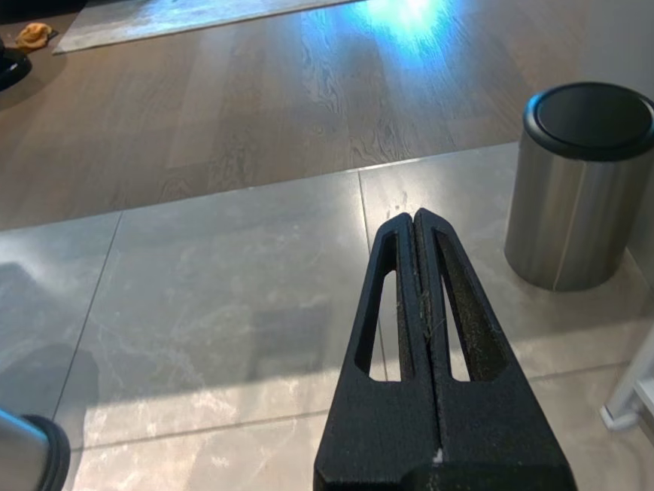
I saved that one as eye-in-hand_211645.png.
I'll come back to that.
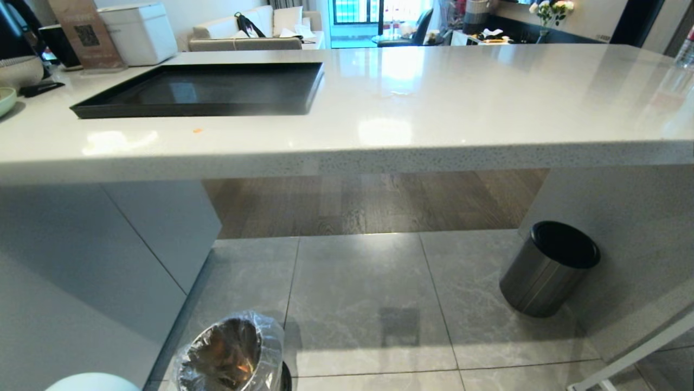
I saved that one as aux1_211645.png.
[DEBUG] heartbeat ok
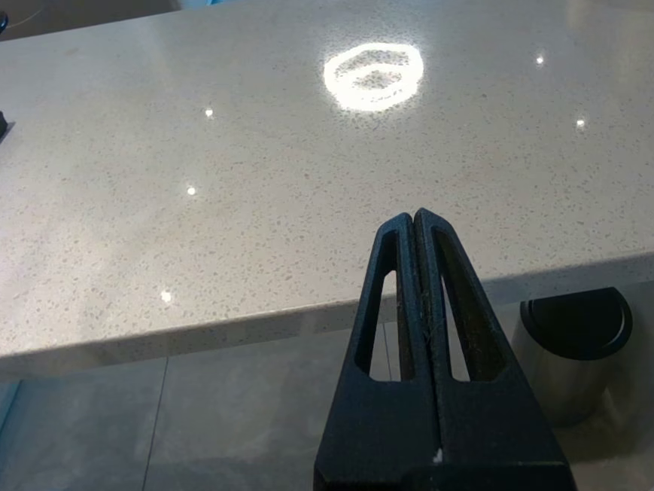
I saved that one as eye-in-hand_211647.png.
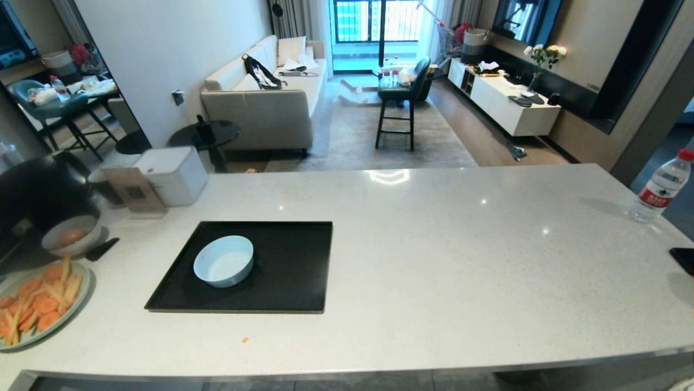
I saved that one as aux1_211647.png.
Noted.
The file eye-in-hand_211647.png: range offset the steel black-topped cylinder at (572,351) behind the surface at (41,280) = 0.4 m.
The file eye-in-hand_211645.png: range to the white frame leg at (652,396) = 0.5 m.
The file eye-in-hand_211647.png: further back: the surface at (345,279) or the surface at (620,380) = The surface at (620,380).
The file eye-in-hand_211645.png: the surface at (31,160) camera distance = 1.5 m.
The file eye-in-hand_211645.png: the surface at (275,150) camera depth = 1.3 m.
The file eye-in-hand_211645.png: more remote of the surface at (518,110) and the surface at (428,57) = The surface at (428,57).
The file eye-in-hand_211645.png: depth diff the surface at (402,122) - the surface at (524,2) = -0.3 m.
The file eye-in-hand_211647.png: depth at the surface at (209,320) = 0.4 m.
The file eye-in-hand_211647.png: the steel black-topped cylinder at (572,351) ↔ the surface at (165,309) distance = 0.7 m.
